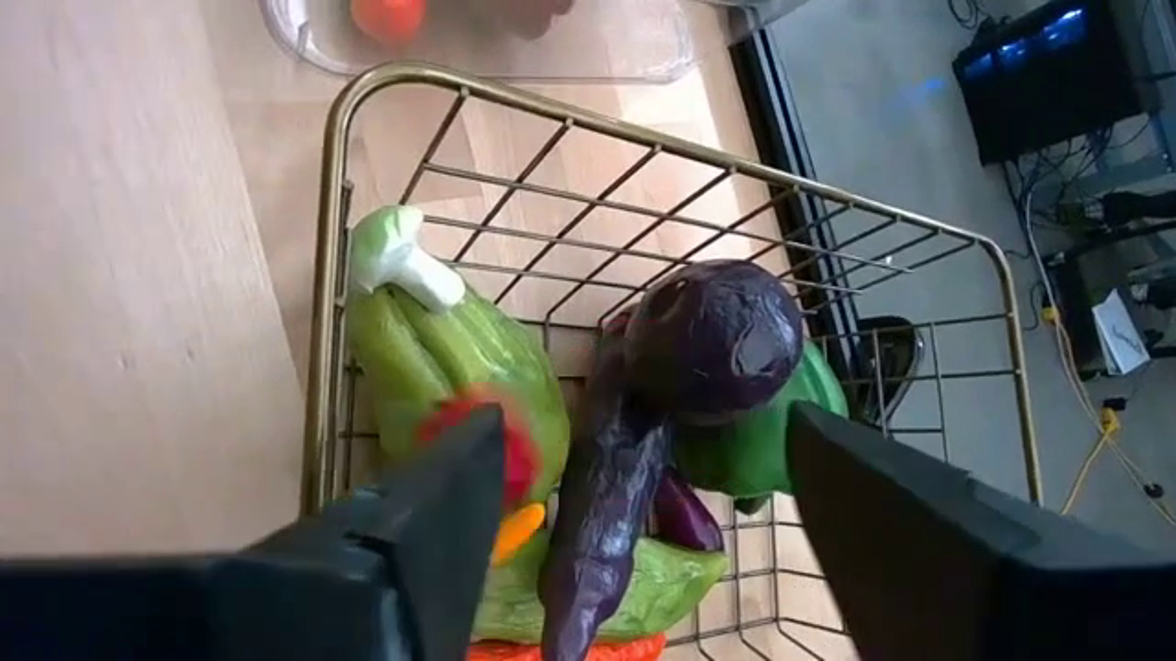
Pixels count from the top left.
With the gripper opened to 5 inches, will the eggplant at column 717, row 331 fit between the fingers? -> yes
How far off is the eggplant at column 717, row 331 from whoever took this picture? Roughly is fine. -> 8 inches
Give the depth of the green pepper at column 728, row 456 relative to the camera. Roughly is fine. -> 10 inches
